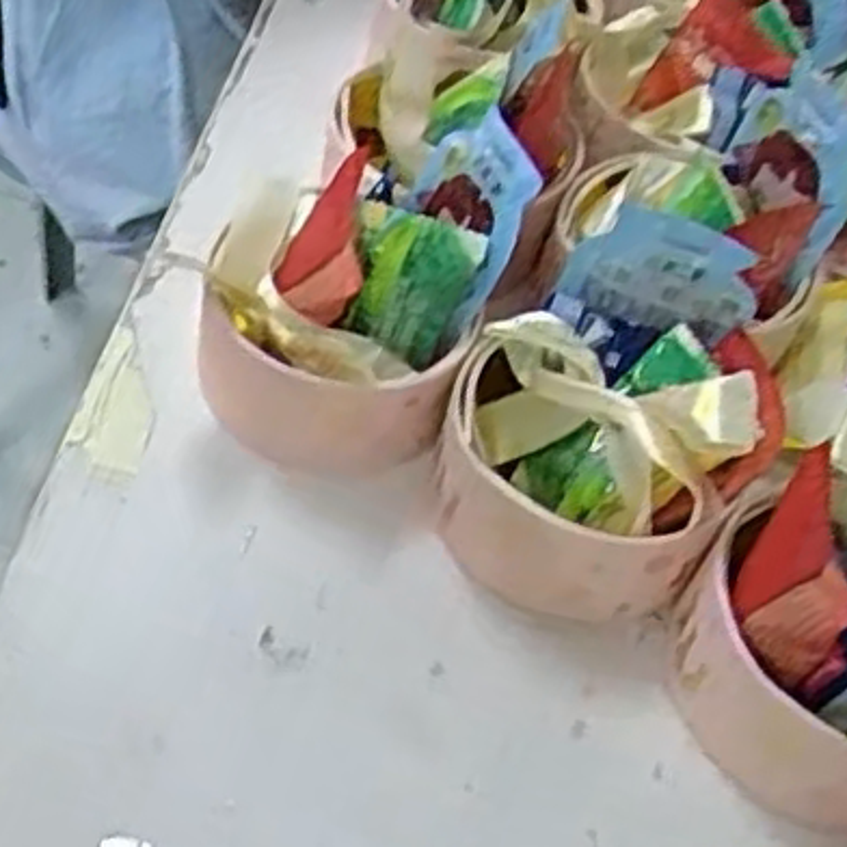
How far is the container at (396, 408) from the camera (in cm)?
38.9
